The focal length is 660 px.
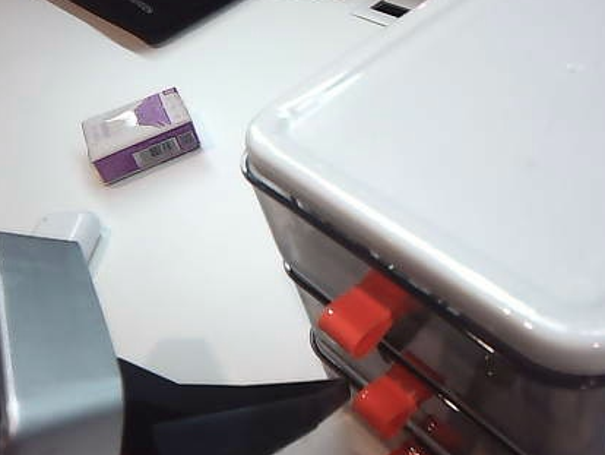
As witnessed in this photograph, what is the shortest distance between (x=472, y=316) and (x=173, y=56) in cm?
50.4

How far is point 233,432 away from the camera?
0.224 m

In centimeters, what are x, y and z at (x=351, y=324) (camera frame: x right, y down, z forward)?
(1.4, 2.7, 18.7)

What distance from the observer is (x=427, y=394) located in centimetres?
21.3

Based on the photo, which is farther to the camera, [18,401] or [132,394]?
[132,394]

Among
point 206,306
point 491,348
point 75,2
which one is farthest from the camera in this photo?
point 75,2

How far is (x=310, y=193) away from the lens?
0.187 metres

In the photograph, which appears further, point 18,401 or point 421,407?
point 421,407

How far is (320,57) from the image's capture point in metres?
0.541

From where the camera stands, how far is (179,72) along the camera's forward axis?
0.576m

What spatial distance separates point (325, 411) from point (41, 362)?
0.126 metres

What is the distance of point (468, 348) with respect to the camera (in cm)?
16.6

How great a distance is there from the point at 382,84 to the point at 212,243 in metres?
0.224

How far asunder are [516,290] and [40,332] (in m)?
0.102

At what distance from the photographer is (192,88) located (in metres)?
0.553

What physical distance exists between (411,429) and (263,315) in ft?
0.435

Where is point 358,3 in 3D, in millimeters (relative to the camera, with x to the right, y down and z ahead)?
(50, -199, 592)

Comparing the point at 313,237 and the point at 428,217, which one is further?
the point at 313,237

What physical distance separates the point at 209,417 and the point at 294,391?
0.102 feet

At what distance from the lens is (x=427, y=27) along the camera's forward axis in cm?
23.0

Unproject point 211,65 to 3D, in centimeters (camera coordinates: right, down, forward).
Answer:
(-7.9, -14.0, 57.4)

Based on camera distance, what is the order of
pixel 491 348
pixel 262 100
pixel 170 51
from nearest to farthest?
pixel 491 348
pixel 262 100
pixel 170 51

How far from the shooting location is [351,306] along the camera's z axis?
190mm
